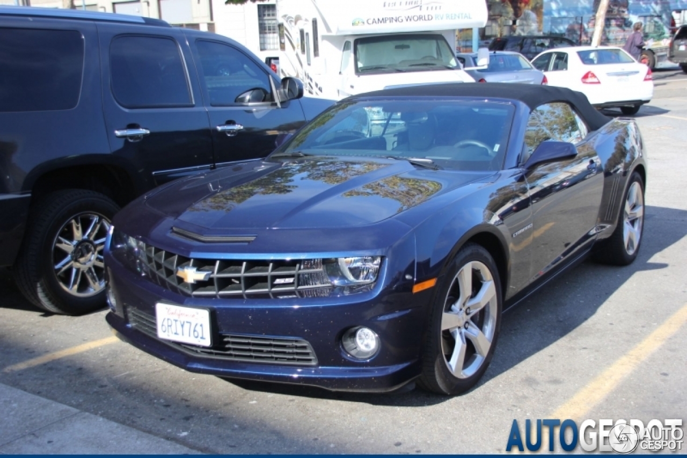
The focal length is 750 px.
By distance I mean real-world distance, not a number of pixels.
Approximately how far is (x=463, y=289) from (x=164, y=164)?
108 inches

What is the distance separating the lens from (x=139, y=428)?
136 inches

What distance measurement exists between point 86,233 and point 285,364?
2297mm

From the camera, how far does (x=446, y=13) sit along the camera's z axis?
39.2 feet

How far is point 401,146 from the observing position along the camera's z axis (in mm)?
4742

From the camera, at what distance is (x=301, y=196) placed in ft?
12.7

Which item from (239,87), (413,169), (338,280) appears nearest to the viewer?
(338,280)

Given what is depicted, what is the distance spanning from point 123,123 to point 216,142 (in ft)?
2.85

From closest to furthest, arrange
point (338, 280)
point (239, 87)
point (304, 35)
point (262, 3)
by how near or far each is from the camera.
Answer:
point (338, 280) → point (239, 87) → point (304, 35) → point (262, 3)

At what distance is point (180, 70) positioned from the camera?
584 centimetres

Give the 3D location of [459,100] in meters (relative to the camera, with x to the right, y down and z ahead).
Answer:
(0.76, -0.84, 4.93)

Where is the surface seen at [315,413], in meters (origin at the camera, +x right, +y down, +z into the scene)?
(-0.13, 0.88, 3.60)

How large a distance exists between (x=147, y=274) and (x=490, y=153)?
2.11 m

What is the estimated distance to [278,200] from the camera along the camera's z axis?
385 centimetres

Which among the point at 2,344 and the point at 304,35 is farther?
the point at 304,35

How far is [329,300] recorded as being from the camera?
3.27 metres

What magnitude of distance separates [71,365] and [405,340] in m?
2.05

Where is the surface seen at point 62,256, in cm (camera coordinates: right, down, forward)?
(-186, 18, 498)

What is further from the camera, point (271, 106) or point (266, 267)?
point (271, 106)

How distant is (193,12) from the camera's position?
108 ft

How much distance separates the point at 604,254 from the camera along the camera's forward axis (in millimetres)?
5969

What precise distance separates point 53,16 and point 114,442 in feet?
10.1
